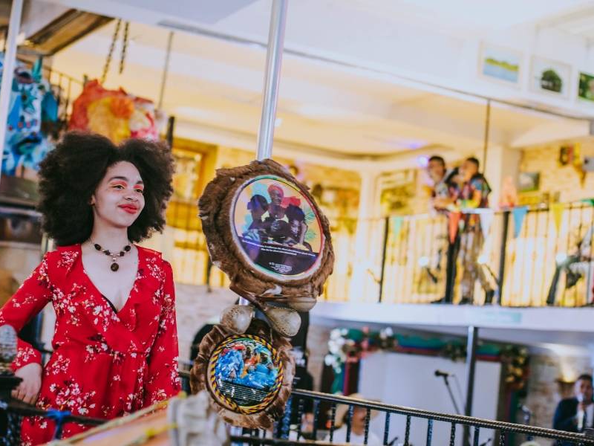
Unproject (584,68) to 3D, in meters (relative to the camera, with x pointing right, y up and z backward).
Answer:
(3.01, 1.62, -8.42)

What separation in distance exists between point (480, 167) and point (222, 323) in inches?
368

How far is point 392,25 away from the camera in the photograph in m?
7.12

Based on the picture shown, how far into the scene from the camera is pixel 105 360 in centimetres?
237

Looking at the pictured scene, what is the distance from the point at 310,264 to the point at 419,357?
8426 millimetres

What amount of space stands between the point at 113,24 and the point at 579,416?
5775 millimetres

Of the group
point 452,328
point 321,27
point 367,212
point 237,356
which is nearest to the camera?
point 237,356

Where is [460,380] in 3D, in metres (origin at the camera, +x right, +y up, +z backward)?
(2.12, -2.04, -10.45)

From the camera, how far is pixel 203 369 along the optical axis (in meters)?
2.39

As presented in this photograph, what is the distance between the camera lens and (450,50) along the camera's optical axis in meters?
7.37

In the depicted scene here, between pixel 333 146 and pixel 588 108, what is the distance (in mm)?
4775

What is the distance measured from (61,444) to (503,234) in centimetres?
672

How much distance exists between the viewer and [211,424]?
61.3 inches

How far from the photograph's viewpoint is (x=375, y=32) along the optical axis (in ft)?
22.8

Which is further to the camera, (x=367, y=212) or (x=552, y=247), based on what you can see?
(x=367, y=212)

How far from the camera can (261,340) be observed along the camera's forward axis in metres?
2.46

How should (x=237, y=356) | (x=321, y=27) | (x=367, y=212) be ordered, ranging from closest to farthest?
(x=237, y=356) → (x=321, y=27) → (x=367, y=212)

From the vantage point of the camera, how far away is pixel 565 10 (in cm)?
784

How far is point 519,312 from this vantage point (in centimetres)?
718

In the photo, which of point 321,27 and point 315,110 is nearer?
point 321,27

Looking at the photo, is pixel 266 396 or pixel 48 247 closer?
pixel 266 396

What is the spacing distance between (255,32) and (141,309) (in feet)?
14.0

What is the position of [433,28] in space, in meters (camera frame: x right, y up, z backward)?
(1.26, 1.79, -7.44)
